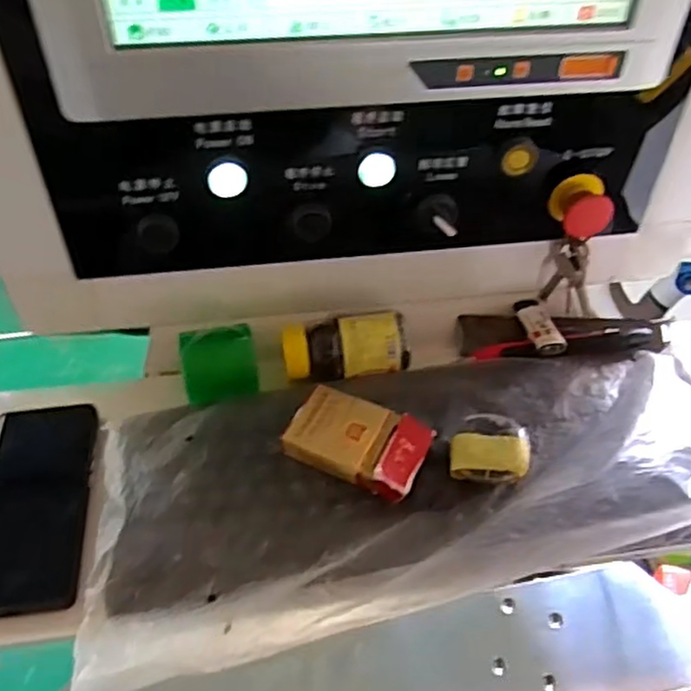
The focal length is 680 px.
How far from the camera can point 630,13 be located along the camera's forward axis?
0.462 m

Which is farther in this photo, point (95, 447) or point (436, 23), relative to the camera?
point (95, 447)

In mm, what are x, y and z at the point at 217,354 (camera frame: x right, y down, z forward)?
(-102, 7, 542)

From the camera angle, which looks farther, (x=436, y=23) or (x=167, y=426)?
(x=167, y=426)

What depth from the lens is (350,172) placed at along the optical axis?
1.682ft

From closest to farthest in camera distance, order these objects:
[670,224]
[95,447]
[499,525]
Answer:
[499,525]
[95,447]
[670,224]

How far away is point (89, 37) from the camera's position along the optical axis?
16.69 inches

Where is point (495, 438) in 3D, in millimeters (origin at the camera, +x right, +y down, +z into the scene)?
(106, 66, 483)

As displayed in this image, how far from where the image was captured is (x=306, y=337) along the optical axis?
56.1cm

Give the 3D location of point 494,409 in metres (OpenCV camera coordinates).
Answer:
(0.117, 0.050, 0.536)

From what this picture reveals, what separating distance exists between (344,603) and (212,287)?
0.307 m

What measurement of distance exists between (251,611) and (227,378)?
0.638 feet

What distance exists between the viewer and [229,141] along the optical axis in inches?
19.29

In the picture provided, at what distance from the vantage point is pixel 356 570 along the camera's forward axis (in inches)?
16.99

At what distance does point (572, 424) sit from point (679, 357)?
5.82 inches

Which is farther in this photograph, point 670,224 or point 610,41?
point 670,224

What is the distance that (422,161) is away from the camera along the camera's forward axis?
524 millimetres

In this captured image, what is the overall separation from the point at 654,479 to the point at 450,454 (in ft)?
0.448

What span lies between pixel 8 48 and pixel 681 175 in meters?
1.578

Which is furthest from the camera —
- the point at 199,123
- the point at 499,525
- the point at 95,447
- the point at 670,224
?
the point at 670,224

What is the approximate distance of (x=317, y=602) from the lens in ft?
1.375

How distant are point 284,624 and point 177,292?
0.304m

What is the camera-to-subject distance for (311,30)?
44.0 cm
